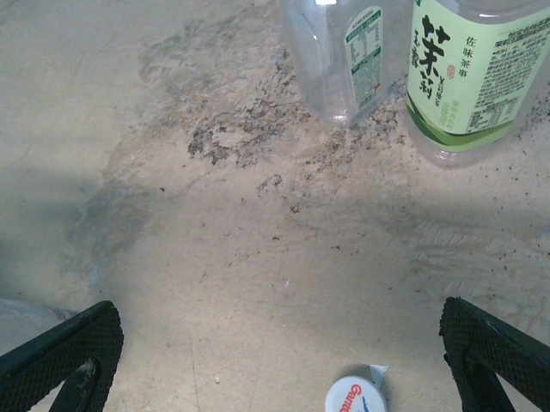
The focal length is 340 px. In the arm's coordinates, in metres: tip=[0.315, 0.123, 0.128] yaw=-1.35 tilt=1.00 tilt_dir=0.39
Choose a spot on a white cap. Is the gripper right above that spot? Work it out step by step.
White cap: at (354, 394)
Where the gripper would land: (334, 352)
Gap right in the image ~ 0.010 m
Gap up in the image ~ -0.022 m
Image right, in the arm's axes = (cos(yaw), sin(yaw)) = (cos(-1.35), sin(-1.35)) = (0.219, -0.976)
Image up, in the arm's axes = (-sin(yaw), cos(yaw)) = (0.976, 0.219)
Move = gap right * image right + gap up * image up = 0.010 * (0.219, -0.976) + (-0.022) * (0.976, 0.219) = (-0.019, -0.015) m
New position = tip + move = (0.315, 0.123) + (-0.019, -0.015) = (0.296, 0.108) m
Length of the move = sqrt((-0.019)**2 + (-0.015)**2) = 0.024 m
Lined up (within 0.02 m)? 0.024 >= 0.02, so no
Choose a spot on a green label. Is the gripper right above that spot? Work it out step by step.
Green label: at (473, 70)
Where the gripper would land: (334, 352)
Gap right in the image ~ 0.084 m
Gap up in the image ~ 0.109 m
Image right, in the arm's axes = (cos(yaw), sin(yaw)) = (cos(-1.35), sin(-1.35)) = (0.219, -0.976)
Image up, in the arm's axes = (-sin(yaw), cos(yaw)) = (0.976, 0.219)
Move = gap right * image right + gap up * image up = 0.084 * (0.219, -0.976) + 0.109 * (0.976, 0.219) = (0.125, -0.058) m
New position = tip + move = (0.315, 0.123) + (0.125, -0.058) = (0.440, 0.065) m
Length of the move = sqrt(0.125**2 + (-0.058)**2) = 0.138 m
Lined up (within 0.02 m)? 0.138 >= 0.02, so no
